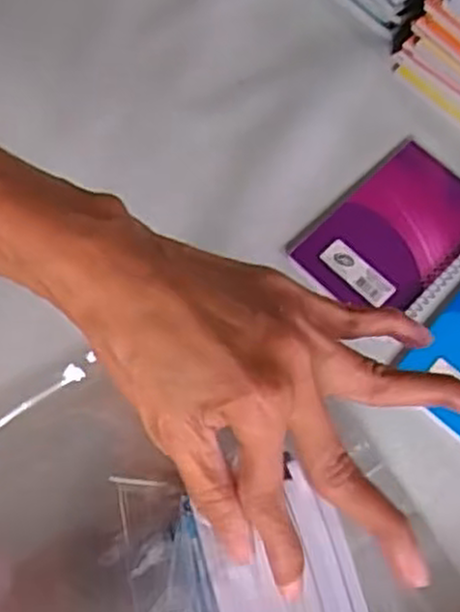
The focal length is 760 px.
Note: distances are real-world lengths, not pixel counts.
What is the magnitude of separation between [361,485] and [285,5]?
1.379 feet

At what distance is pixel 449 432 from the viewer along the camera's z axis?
0.478 metres

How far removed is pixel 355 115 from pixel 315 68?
1.91 inches

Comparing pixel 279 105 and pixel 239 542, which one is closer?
pixel 239 542

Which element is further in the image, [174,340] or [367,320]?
[367,320]

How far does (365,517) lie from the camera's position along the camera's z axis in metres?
0.281

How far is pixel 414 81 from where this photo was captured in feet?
1.884

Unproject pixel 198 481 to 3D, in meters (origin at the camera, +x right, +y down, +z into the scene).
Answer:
(-0.012, 0.064, 0.285)

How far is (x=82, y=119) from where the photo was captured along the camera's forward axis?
537 mm

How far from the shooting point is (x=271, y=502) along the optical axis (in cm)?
28.3

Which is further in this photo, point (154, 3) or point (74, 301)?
point (154, 3)

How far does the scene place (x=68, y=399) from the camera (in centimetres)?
45.5

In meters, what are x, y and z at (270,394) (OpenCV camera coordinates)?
(0.013, 0.029, 0.261)

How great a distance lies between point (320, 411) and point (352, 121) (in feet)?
1.080

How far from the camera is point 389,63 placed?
0.578m

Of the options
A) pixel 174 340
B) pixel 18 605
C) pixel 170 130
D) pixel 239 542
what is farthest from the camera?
pixel 170 130

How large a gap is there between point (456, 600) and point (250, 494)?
0.225 meters

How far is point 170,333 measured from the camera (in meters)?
0.264

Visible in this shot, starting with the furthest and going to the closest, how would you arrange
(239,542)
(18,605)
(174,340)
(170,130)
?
(170,130) → (18,605) → (239,542) → (174,340)

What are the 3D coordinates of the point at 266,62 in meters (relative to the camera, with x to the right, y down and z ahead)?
(0.027, -0.183, 0.561)

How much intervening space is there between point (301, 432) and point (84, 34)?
1.266 feet

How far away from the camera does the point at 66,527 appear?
0.442 m

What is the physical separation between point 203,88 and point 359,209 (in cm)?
14.5
